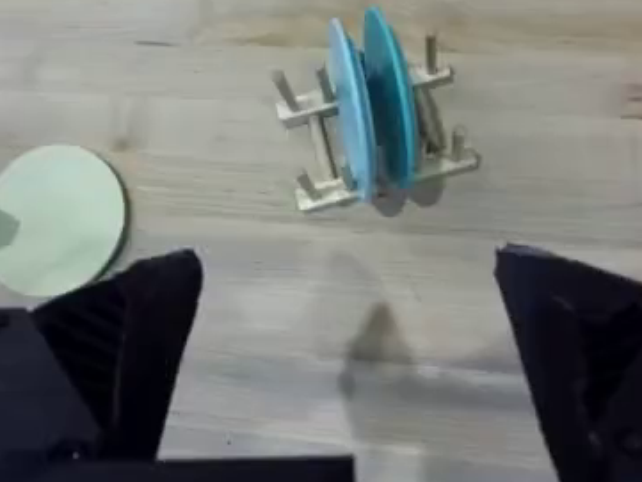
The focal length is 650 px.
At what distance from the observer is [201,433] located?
1.481ft

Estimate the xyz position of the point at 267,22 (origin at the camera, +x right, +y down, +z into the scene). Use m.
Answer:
(-0.041, -0.169, 0.497)

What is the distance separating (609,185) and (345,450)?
25.1cm

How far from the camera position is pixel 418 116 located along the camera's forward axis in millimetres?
451

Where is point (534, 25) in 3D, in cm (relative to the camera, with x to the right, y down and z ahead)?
(15.5, -15.7, 46.2)

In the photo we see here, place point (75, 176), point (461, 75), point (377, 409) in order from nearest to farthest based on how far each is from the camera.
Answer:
point (377, 409)
point (461, 75)
point (75, 176)

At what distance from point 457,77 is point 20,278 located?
0.355m

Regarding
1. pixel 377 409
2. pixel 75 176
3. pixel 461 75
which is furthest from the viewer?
pixel 75 176

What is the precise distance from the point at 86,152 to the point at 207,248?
0.125 m

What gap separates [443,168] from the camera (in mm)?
440

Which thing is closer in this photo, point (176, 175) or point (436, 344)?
point (436, 344)

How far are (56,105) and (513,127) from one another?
1.148ft

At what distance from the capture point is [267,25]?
496mm

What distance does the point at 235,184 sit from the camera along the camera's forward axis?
0.479 meters

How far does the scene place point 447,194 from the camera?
1.481ft

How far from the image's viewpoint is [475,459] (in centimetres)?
42.0

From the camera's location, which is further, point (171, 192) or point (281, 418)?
point (171, 192)

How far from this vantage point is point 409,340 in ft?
1.441

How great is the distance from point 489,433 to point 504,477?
28 mm

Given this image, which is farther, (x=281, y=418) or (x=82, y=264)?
(x=82, y=264)

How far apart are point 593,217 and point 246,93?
0.869 ft

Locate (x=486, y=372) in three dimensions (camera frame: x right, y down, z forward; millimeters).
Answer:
(109, 86, 428)

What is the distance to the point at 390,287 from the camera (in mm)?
447
